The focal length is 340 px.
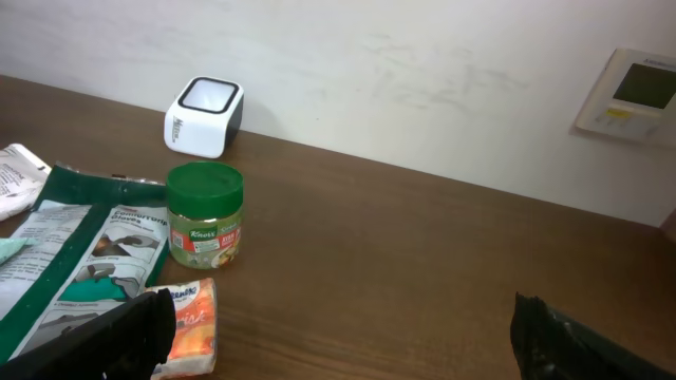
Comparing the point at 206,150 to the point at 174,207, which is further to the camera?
the point at 206,150

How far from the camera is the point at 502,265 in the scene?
0.430 metres

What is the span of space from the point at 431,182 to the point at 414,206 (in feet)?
0.356

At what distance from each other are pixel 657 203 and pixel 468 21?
0.476m

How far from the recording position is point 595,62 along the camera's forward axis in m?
0.516

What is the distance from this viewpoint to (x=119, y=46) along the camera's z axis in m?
0.597

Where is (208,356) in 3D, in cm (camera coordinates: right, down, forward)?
(-8.2, 10.9, 22.1)

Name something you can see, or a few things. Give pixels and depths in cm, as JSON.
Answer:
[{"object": "scanner", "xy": [204, 116], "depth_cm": 49.6}, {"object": "orange sachet", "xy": [189, 316], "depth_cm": 24.2}, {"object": "jar", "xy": [204, 214], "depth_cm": 29.5}, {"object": "pale panel", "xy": [632, 95], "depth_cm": 52.5}]

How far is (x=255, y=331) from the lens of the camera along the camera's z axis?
0.914 feet

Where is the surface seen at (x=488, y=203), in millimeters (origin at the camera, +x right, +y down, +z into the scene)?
(259, 24, 577)

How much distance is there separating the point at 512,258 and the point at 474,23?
1.137ft

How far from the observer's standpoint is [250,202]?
44.2 cm

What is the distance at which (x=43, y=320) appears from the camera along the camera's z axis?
23.5 centimetres

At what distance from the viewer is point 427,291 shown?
360 millimetres

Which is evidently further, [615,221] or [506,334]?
[615,221]

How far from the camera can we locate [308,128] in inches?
24.52

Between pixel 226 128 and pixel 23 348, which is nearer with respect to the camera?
pixel 23 348

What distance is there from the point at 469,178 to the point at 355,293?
38.9 cm
